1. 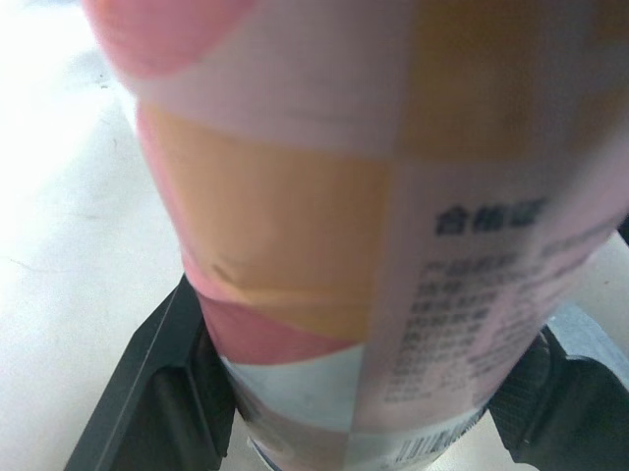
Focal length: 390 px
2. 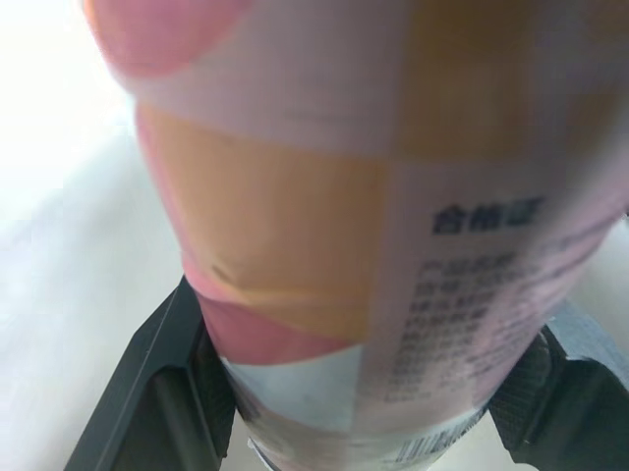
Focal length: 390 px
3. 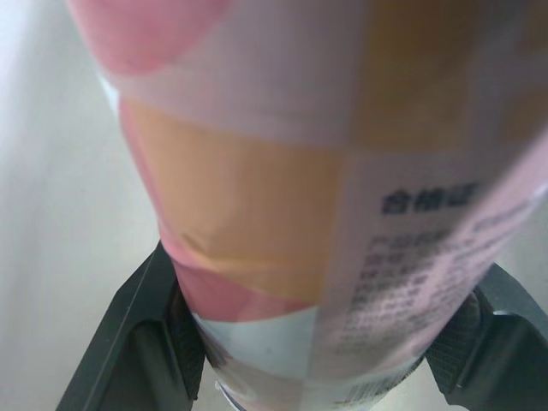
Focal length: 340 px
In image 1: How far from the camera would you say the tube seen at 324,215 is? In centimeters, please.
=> roughly 4.4 centimetres
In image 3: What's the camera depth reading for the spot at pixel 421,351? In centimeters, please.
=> roughly 6.5 centimetres
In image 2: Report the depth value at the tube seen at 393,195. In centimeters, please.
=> roughly 4.1 centimetres
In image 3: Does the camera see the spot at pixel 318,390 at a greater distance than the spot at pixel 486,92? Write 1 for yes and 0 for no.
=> 1
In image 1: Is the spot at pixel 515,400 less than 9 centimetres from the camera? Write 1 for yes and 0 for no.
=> 1
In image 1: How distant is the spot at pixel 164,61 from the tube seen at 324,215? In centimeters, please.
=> roughly 2.4 centimetres
